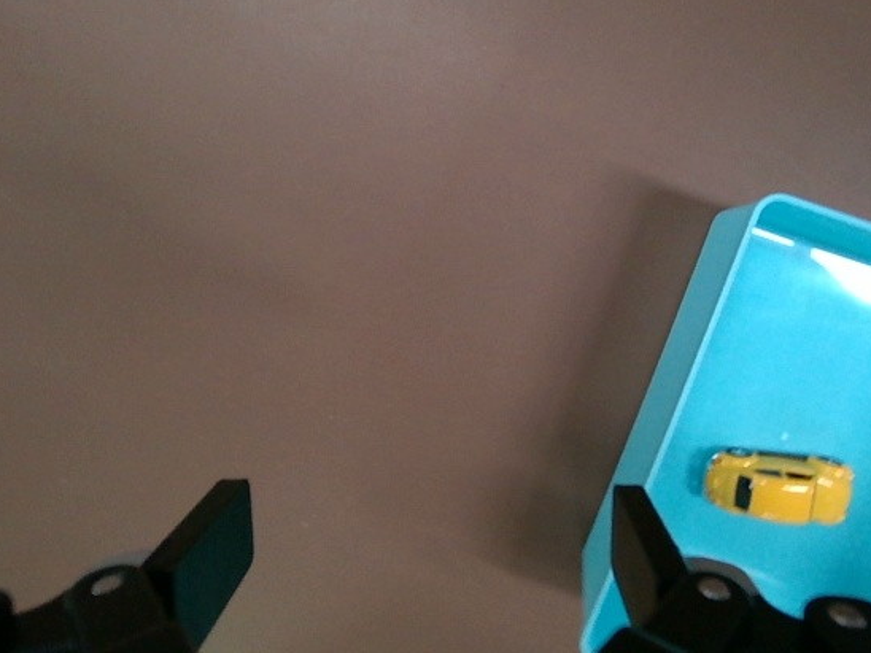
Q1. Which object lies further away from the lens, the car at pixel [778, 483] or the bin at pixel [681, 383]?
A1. That's the car.

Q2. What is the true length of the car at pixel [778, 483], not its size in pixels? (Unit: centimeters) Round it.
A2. I'd say 10 centimeters.

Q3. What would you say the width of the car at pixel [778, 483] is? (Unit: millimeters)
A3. Maybe 48 millimeters.

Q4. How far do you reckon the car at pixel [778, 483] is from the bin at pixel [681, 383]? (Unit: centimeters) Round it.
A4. About 14 centimeters, straight-line.

